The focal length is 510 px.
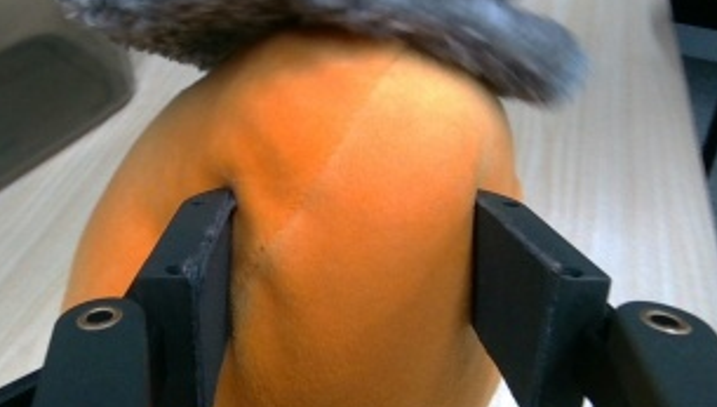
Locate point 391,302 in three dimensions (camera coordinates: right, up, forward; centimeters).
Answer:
(0.5, -1.6, 8.3)

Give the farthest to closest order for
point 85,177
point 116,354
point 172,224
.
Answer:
point 85,177
point 172,224
point 116,354

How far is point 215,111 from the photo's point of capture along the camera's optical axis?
0.095m

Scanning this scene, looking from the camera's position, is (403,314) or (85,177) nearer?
(403,314)

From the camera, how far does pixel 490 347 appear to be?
0.288 feet

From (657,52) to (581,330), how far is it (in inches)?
11.89

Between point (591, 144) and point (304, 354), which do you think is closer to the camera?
point (304, 354)

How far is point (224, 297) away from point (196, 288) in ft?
0.058

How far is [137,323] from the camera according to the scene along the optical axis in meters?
0.061

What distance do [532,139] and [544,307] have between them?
8.32 inches

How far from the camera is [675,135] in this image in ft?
0.893

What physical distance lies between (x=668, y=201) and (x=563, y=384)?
0.205 metres

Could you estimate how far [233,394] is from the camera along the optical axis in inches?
3.28

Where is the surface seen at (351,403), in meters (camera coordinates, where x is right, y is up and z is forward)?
(-0.001, -0.032, 0.083)

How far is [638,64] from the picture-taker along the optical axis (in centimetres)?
30.8

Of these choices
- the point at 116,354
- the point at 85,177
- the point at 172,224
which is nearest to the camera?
the point at 116,354

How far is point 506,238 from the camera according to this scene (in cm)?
8.2

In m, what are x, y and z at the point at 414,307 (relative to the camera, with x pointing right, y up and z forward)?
(0.009, -0.017, 0.085)

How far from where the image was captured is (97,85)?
0.267 metres

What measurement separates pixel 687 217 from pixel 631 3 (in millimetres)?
178

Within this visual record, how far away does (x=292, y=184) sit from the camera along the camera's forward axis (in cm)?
8.2

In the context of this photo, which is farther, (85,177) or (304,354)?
(85,177)
